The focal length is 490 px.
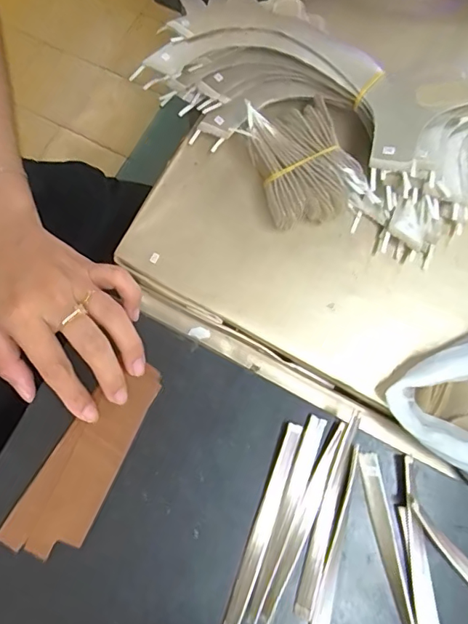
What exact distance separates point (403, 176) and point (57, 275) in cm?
24.2

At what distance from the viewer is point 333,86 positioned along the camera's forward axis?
36.7 centimetres

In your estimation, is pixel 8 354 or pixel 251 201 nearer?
pixel 8 354

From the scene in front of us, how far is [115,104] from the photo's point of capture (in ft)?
3.993

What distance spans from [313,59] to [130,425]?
11.57 inches

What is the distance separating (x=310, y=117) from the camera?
1.182ft

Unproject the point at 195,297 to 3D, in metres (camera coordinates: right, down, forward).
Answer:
(-0.029, -0.012, 0.358)

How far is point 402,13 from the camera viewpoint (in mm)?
432

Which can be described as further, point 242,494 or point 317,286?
point 317,286

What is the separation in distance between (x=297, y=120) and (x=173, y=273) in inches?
5.77

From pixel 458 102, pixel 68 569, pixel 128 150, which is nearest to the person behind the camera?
pixel 68 569

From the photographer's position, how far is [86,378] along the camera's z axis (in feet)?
1.030

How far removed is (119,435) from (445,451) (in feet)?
0.669

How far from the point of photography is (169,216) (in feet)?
1.219

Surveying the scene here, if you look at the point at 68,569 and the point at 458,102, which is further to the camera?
the point at 458,102

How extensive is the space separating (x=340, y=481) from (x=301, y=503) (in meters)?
0.028

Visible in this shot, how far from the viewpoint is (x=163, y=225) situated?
370 millimetres

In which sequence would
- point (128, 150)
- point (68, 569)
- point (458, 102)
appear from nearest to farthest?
point (68, 569) < point (458, 102) < point (128, 150)

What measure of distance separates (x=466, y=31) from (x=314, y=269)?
0.820 feet

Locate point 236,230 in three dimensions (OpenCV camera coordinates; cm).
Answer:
(0.1, -6.3, 37.2)

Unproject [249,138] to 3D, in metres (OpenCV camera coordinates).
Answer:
(0.011, -0.129, 0.356)

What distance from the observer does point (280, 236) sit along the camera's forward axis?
14.58 inches

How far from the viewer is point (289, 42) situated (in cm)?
36.1
